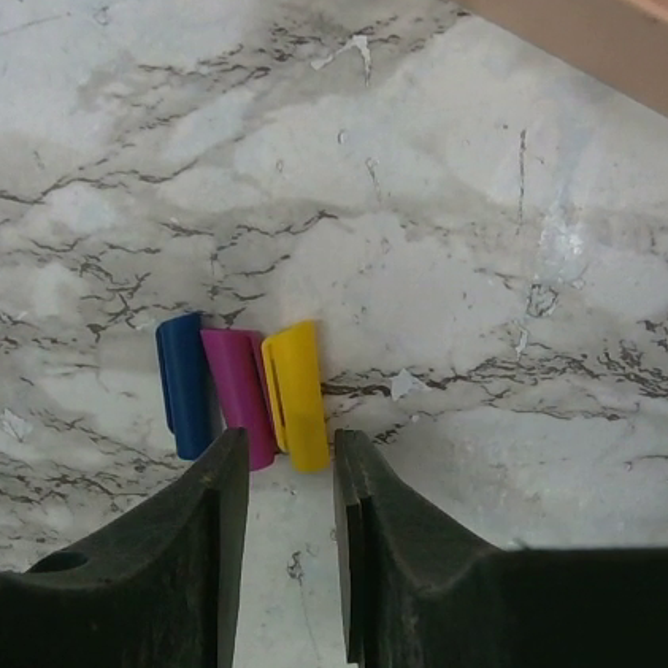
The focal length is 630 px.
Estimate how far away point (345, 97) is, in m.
0.17
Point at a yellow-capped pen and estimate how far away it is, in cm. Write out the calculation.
Position in the image: (291, 351)
Endpoints: (287, 329), (303, 470)
Span in pixels = sqrt((303 - 287)**2 + (470 - 329)**2) = 142 px
Actual span ~ 4.0 cm
Depth = focal length * actual span / span in pixels = 630 * 4.0 / 142 = 17.7 cm
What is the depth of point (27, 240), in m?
0.18
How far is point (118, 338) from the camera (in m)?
0.19
